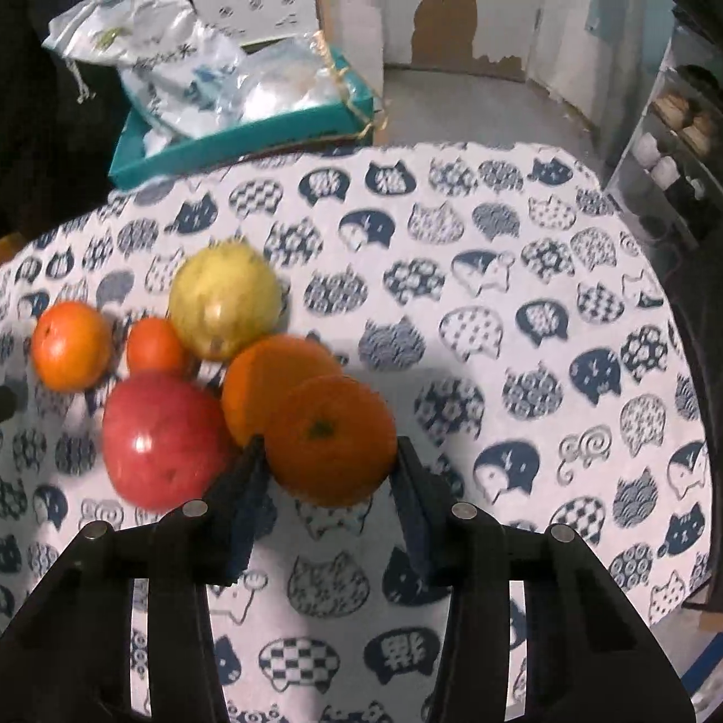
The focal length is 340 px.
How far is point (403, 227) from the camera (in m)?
0.229
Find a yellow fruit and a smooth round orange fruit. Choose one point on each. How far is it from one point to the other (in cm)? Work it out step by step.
Yellow fruit: at (224, 302), depth ≈ 15.6 cm
Smooth round orange fruit: at (330, 440), depth ≈ 9.4 cm
Difference across the image ≈ 7.0 cm
Depth difference = 15.6 - 9.4 = 6.2 cm
Straight-line distance = √(difference across the image² + depth difference²) = √(7.0² + 6.2²) = 9.4 cm
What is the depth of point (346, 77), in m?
0.303
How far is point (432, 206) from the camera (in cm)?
22.9
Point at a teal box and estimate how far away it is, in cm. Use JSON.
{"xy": [311, 124], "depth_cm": 34.1}
